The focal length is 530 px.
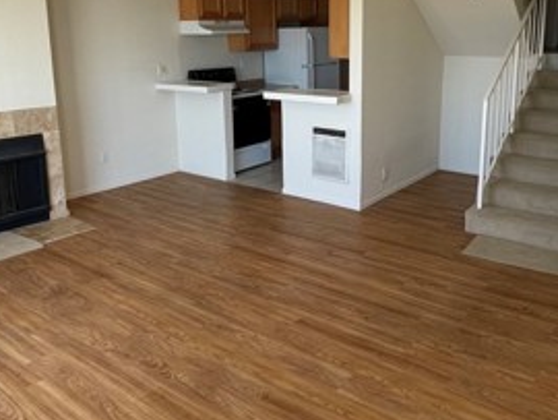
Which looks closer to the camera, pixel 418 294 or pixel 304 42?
pixel 418 294

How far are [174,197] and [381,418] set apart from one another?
11.7 feet

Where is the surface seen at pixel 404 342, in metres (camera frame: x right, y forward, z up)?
(0.69, 2.93, -0.70)

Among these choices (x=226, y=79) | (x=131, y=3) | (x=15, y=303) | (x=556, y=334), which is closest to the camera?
(x=556, y=334)

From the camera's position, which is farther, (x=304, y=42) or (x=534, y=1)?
(x=304, y=42)

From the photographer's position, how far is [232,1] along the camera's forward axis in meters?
5.86

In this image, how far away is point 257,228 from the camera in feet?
15.0

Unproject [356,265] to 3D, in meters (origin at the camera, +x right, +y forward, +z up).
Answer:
(0.57, 3.82, -0.37)

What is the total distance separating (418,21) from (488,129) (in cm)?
154

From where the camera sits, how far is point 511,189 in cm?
428

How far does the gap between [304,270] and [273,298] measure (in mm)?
454

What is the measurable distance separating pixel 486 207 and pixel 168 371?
288cm

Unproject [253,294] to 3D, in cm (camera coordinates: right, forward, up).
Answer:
(-15, 347, -52)

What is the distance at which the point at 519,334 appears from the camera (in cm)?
296

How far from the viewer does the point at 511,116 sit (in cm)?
460

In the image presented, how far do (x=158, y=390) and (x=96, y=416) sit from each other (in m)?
0.29

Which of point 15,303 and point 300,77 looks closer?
point 15,303

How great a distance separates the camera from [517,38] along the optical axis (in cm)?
427

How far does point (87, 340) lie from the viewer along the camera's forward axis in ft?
10.0

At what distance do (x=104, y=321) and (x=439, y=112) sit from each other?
436 centimetres

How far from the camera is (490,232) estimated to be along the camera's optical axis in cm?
421

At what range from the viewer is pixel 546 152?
441 cm

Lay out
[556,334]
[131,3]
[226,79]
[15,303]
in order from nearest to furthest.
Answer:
1. [556,334]
2. [15,303]
3. [131,3]
4. [226,79]
